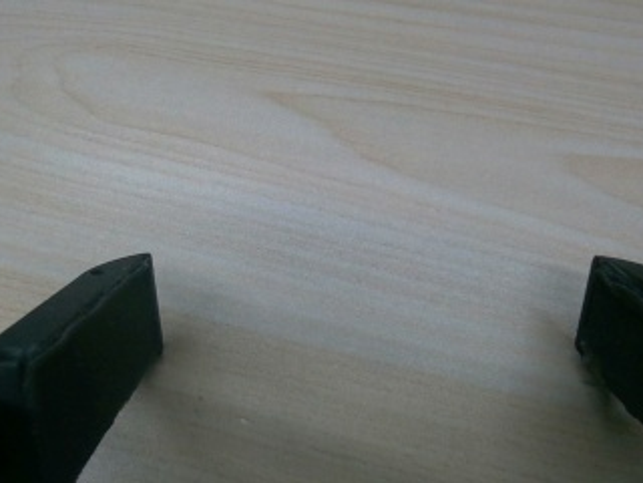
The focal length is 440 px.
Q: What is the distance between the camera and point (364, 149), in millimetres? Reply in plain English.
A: From where the picture was taken, point (364, 149) is about 125mm away.
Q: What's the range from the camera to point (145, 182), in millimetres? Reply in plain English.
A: The estimated depth of point (145, 182) from the camera is 122mm.
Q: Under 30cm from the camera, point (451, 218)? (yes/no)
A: yes
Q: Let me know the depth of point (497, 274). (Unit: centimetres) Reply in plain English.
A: The camera is separated from point (497, 274) by 10.7cm.
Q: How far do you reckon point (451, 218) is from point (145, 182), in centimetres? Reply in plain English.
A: Straight-line distance, point (451, 218) to point (145, 182): 8.4cm.
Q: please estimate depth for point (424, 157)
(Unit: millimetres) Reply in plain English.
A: Point (424, 157) appears at a camera distance of 123mm.
